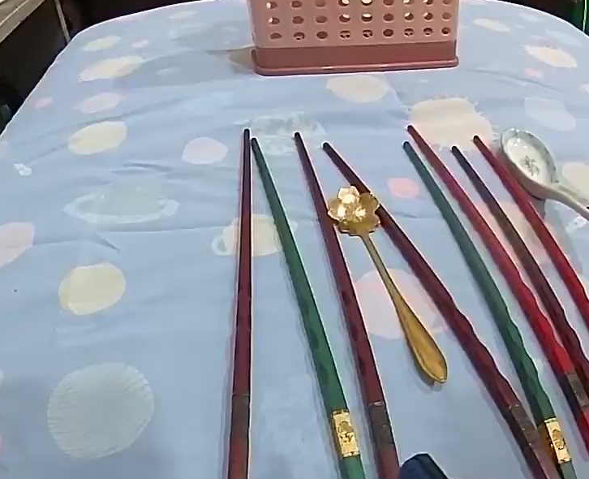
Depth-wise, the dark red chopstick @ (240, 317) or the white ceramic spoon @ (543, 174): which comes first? dark red chopstick
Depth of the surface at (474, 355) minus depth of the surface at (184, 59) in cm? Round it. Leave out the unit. -24
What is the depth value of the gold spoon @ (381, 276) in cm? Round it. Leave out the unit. 24
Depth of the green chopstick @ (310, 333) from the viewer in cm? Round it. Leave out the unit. 21
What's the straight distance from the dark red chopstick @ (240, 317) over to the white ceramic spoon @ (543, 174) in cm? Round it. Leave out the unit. 22
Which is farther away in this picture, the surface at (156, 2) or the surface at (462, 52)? surface at (156, 2)
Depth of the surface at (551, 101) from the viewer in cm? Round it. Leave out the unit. 38
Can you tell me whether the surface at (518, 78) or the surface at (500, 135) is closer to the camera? surface at (500, 135)
